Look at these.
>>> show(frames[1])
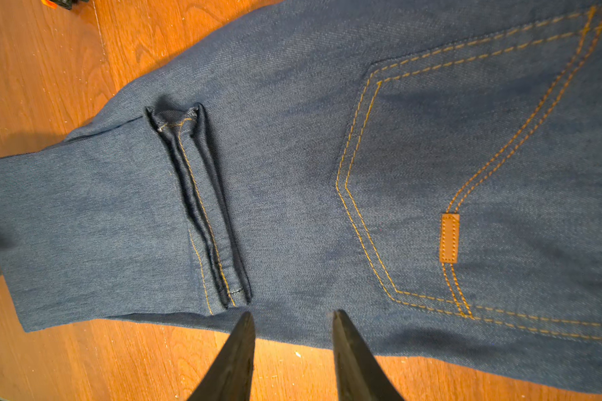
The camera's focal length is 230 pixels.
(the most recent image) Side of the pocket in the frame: right.
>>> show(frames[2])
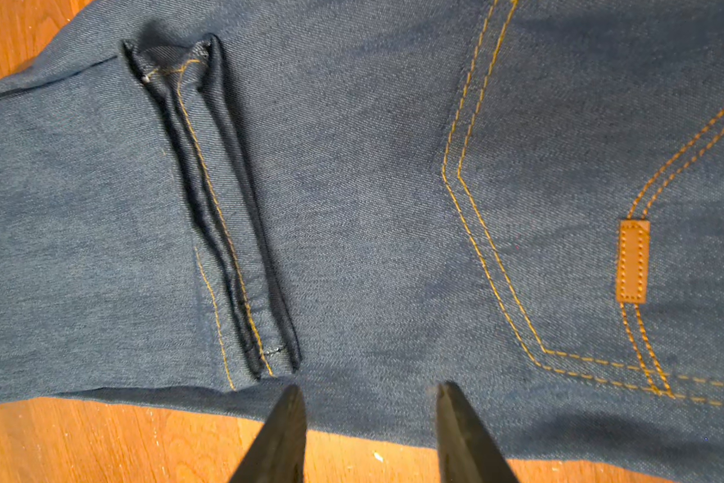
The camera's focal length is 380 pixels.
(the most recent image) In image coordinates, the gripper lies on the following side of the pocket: left.
